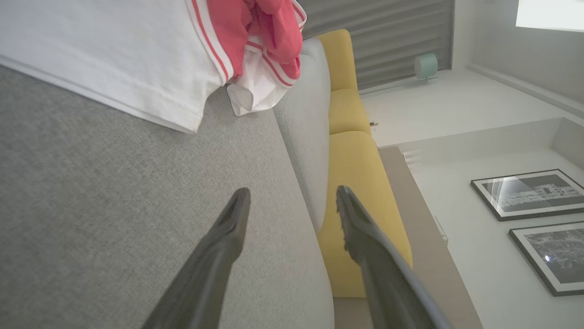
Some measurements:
Checking the garment at (136, 60) against the point at (238, 49), the one with less depth is the garment at (136, 60).
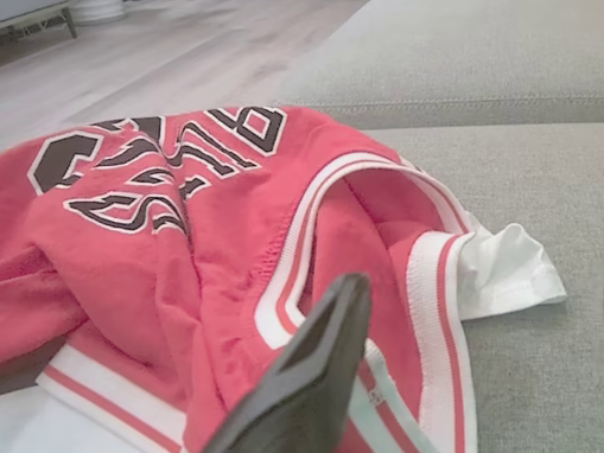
Checking the jersey at (194, 242) against the point at (402, 51), the one with less depth is the jersey at (194, 242).
